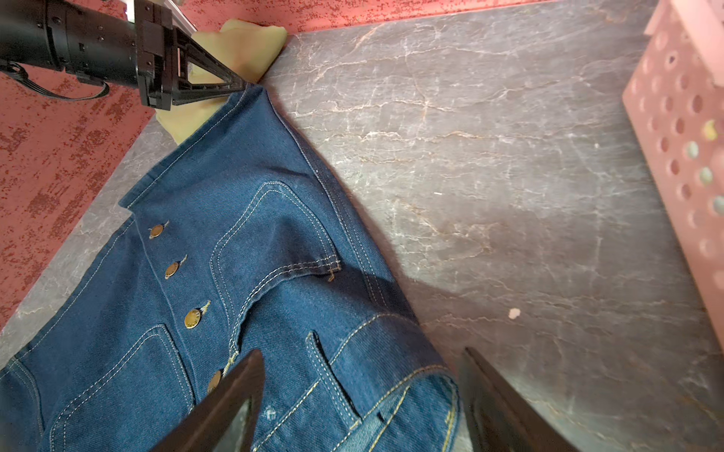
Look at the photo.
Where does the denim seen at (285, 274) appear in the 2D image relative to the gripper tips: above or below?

above

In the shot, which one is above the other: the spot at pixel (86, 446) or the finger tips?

the finger tips

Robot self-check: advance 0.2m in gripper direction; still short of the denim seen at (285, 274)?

no

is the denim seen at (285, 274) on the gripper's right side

no

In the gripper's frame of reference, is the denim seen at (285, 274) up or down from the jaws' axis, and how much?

0.037m down

